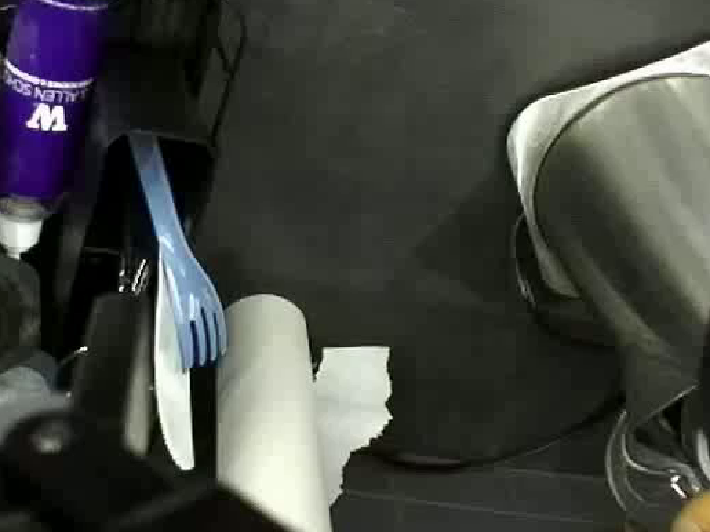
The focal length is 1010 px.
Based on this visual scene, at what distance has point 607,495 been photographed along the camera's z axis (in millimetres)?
863

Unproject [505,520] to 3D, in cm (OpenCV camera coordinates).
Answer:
(11.4, 19.6, 81.0)

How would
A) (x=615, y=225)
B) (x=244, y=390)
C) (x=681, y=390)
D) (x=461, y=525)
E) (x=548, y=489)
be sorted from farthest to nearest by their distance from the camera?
1. (x=548, y=489)
2. (x=461, y=525)
3. (x=244, y=390)
4. (x=615, y=225)
5. (x=681, y=390)

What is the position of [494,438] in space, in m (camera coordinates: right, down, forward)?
(0.110, 0.139, 0.838)

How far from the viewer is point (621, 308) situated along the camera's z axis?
0.584 m

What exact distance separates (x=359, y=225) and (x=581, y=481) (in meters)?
0.320

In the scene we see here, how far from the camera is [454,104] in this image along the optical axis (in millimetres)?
657

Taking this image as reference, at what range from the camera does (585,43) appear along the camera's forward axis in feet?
2.110

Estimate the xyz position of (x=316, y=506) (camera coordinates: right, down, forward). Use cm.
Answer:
(-2.3, 13.9, 59.2)

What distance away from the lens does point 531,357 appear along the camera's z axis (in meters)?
0.792

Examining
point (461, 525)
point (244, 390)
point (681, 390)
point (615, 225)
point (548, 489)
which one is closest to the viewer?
point (681, 390)

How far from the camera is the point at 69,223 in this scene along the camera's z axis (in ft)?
1.685

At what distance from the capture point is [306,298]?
73.6cm

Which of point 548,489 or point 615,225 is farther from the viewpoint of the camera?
point 548,489

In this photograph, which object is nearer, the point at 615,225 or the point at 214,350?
the point at 214,350

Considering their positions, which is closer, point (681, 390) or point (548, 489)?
point (681, 390)

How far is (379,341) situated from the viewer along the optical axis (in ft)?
2.513

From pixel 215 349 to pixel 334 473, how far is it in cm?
20.2

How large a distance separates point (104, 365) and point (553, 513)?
747 millimetres

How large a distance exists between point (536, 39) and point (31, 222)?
32.7 centimetres

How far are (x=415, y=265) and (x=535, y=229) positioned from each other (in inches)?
3.54

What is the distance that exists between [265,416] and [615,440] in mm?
307

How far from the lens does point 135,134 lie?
50.3 cm
